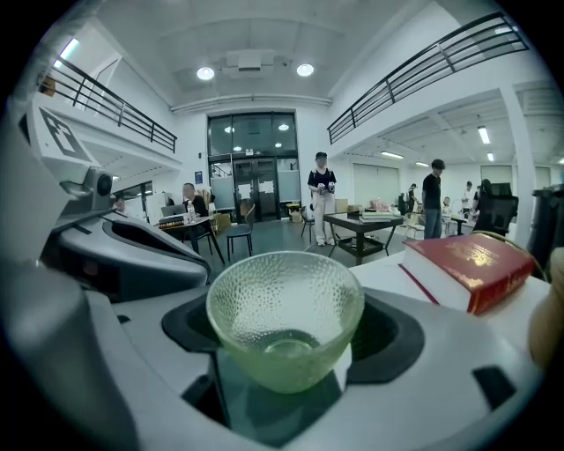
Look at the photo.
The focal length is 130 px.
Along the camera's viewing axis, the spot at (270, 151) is 488 centimetres out.
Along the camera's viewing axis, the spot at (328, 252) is 202 centimetres out.
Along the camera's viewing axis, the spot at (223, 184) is 482 centimetres out.
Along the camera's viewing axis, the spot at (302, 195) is 510 centimetres out.
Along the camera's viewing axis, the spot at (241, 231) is 213 centimetres out.
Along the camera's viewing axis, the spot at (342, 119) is 377 centimetres out.
